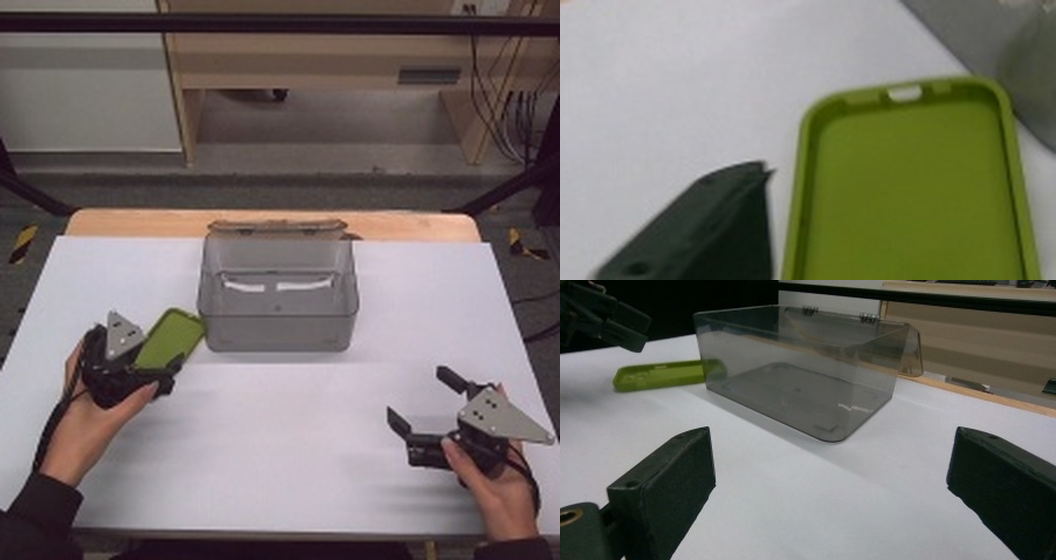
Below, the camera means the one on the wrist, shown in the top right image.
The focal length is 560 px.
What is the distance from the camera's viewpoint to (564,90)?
0.28 metres

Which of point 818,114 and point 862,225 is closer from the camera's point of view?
point 862,225

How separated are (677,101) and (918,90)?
106mm

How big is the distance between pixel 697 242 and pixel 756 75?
0.18 m

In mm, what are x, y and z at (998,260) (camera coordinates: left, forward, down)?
(-58, 162, 37)

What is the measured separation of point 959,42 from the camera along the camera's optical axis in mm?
212

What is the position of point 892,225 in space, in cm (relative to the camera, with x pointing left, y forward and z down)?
(-2.8, 18.1, 2.8)

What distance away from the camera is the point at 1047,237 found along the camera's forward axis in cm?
16.4

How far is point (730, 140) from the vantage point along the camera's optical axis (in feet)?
0.76

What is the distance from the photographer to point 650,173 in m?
0.23

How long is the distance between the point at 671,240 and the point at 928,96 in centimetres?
14.6

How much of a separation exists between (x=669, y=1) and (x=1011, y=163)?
20.8 centimetres

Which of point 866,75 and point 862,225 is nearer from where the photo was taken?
point 862,225

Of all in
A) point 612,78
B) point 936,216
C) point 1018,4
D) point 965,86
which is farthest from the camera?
point 612,78

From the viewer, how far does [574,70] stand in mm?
292

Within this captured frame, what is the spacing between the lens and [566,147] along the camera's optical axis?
0.26 meters

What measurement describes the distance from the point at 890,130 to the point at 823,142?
0.083 feet

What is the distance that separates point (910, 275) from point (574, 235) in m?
0.13

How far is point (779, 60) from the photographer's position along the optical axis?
10.07 inches

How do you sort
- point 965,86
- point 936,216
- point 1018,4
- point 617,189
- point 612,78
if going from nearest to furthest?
1. point 1018,4
2. point 936,216
3. point 965,86
4. point 617,189
5. point 612,78

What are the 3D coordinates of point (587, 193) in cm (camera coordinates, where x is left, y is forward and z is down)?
(8.3, 23.6, 2.1)

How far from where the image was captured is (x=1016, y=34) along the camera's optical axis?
0.537ft

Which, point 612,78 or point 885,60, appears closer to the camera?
point 885,60
